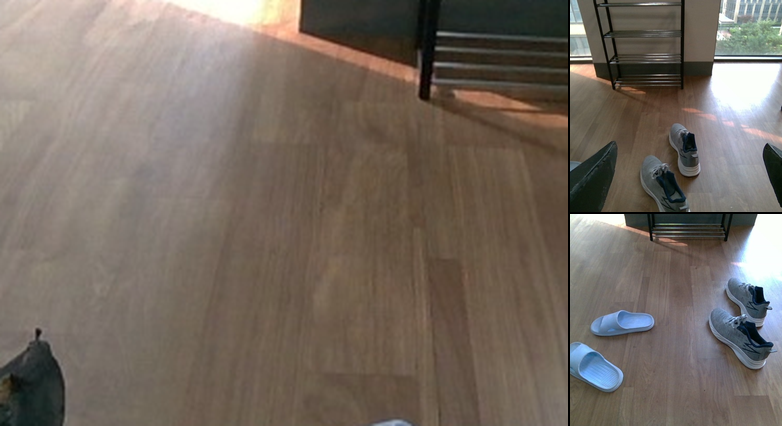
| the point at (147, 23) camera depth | 148.4 centimeters |
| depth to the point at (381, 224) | 96.1 centimeters |
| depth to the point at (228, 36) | 142.6 centimeters |
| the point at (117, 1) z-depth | 157.6 centimeters |
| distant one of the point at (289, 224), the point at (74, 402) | the point at (289, 224) |
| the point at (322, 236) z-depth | 94.2 centimeters |
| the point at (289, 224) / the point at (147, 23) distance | 67.6 centimeters |
